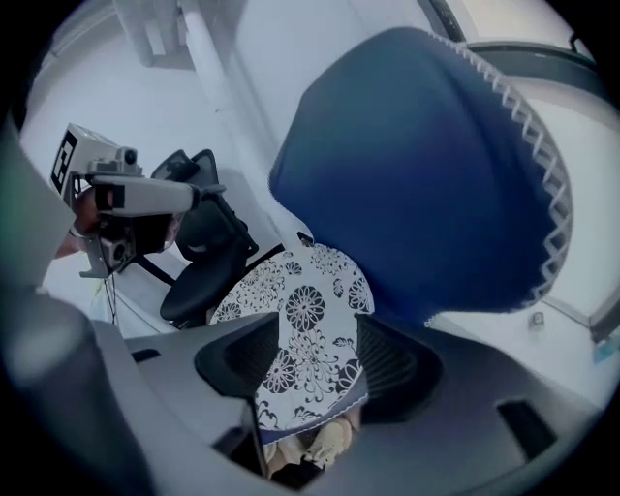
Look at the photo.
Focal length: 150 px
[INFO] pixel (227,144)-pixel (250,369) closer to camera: pixel (250,369)
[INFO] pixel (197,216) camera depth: 65.6 centimetres
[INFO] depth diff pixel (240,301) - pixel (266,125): -26.4 centimetres
